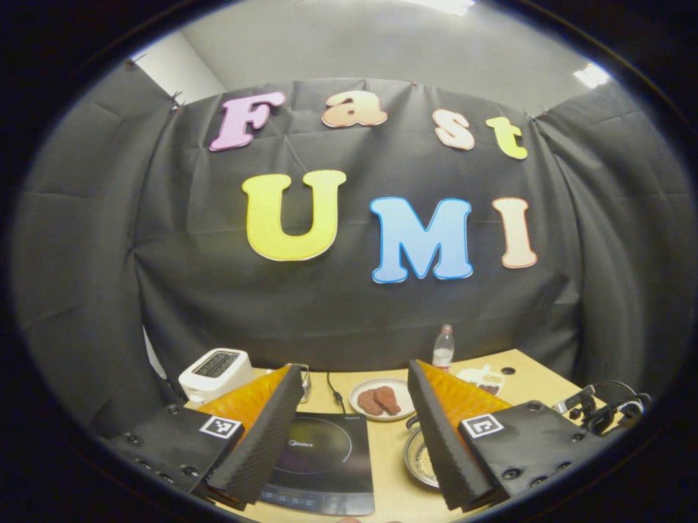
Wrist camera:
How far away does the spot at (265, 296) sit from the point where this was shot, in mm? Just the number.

708

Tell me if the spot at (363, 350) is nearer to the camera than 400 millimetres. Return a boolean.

false

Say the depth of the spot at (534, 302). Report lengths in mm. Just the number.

710

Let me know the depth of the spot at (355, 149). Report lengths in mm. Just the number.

736

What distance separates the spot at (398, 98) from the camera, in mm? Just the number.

770

